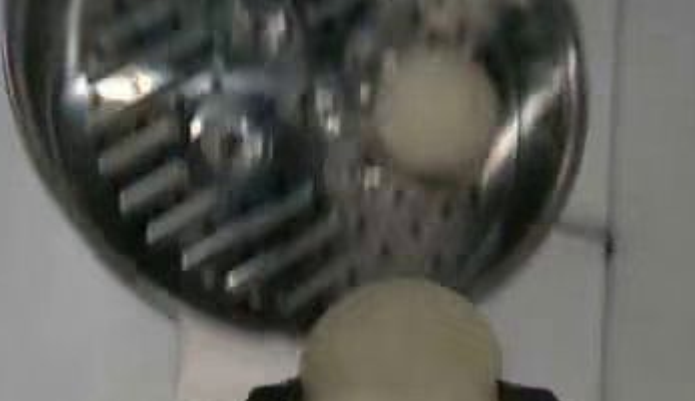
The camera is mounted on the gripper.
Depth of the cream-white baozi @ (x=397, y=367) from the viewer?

approx. 213 millimeters

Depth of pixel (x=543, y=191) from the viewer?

approx. 348 millimeters

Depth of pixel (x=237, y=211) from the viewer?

approx. 375 millimeters

